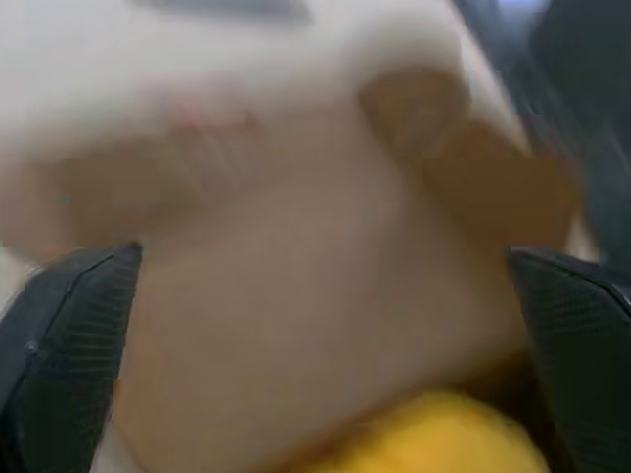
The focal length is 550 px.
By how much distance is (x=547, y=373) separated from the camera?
9.2 cm

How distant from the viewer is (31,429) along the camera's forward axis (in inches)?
2.37

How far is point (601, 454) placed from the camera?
77 millimetres

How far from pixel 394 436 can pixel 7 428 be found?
0.462 ft

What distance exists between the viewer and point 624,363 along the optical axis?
0.072 m

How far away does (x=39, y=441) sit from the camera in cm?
6.2

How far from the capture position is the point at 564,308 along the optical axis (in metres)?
0.085

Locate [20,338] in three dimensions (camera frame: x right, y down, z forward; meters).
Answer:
(-0.035, 0.012, 0.062)

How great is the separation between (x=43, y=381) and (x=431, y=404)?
5.89 inches

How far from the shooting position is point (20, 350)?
6.1 cm

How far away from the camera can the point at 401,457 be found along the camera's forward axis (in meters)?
0.172

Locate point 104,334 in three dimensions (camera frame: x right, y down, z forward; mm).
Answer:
(-32, 15, 82)

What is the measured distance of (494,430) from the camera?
0.180m

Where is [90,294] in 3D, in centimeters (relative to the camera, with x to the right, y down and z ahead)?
(-3.2, 0.8, 7.5)

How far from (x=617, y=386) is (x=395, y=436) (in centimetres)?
11.3
